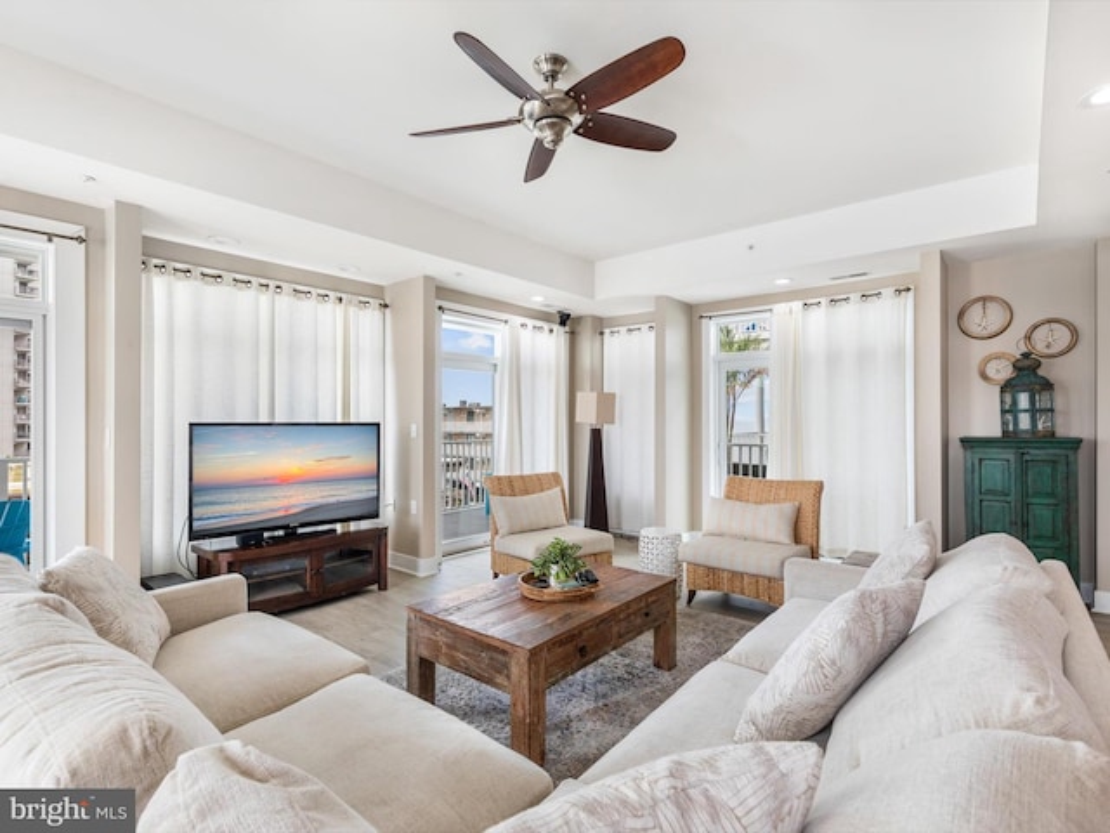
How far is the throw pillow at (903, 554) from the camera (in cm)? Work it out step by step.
Edges: (863, 588), (930, 521)
Real span ~ 34.7 cm
Span in the image = sqrt((930 - 863)**2 + (588 - 521)**2) = 95 px
Focal length ~ 570 px
Distance = focal length * real span / span in the image = 570 * 34.7 / 95 = 208.2 cm
